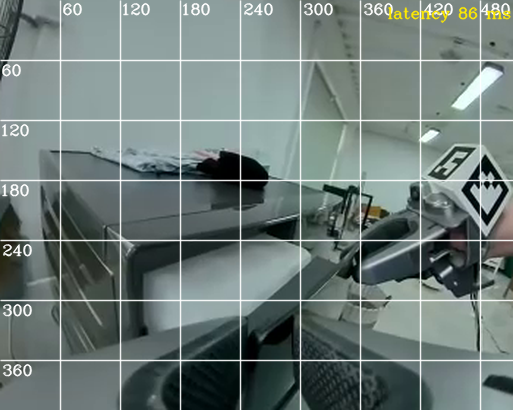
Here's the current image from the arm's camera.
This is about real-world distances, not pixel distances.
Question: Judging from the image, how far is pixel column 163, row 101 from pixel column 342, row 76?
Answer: 3.801 metres

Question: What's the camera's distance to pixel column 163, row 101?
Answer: 0.933 metres

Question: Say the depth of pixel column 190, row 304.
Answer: 0.135 metres

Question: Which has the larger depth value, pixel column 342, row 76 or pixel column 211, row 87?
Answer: Pixel column 342, row 76

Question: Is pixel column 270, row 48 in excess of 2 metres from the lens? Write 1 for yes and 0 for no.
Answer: 0

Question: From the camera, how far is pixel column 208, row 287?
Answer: 0.143 metres

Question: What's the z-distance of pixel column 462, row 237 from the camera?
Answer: 0.170 metres

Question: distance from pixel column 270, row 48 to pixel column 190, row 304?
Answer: 1.920 metres

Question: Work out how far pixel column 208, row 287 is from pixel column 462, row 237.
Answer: 0.241 metres

